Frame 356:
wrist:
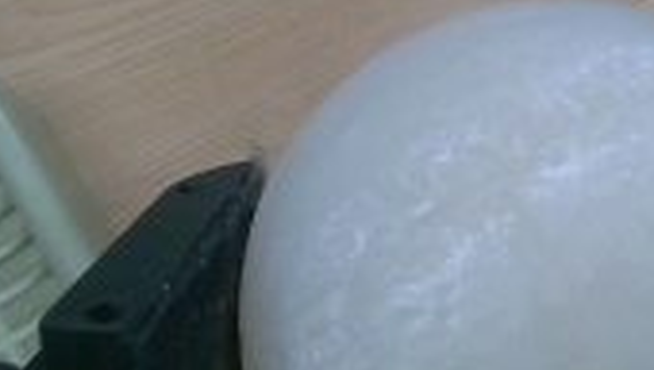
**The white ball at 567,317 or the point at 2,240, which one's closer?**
white ball at 567,317

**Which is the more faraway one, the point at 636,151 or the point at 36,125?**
point at 36,125

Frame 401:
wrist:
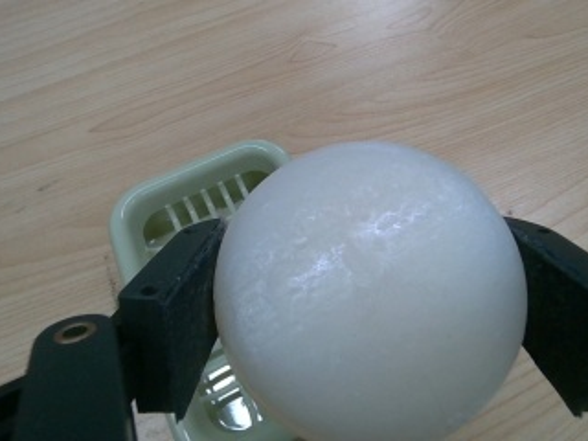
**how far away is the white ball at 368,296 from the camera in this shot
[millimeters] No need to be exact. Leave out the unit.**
67

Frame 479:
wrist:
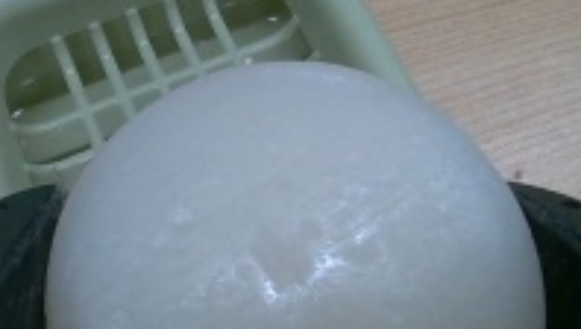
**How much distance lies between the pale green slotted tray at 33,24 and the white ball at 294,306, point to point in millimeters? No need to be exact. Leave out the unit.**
90

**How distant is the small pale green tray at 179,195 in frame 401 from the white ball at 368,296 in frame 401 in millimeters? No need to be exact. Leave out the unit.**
134

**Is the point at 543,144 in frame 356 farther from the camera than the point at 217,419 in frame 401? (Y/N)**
N

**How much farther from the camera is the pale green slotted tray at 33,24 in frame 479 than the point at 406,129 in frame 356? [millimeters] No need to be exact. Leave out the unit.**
49

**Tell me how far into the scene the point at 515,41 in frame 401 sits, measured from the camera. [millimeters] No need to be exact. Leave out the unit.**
244

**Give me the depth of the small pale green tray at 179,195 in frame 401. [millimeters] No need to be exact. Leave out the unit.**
183

